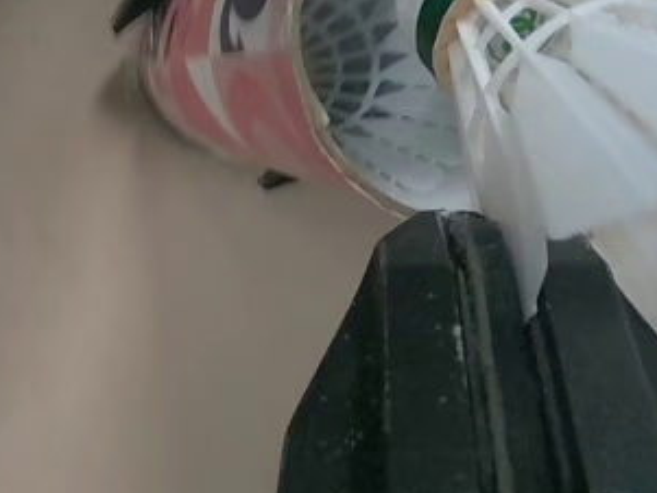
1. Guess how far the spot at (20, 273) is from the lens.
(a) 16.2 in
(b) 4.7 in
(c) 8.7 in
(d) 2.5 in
c
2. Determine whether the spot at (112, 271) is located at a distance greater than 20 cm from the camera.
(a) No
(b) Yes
b
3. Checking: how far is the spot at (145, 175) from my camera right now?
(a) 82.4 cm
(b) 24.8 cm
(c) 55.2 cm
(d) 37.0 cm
b
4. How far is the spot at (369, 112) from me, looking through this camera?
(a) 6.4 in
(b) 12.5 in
a
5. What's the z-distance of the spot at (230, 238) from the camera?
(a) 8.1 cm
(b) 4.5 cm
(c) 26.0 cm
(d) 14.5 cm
c
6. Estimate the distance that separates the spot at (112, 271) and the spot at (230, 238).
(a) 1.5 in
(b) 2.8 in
a
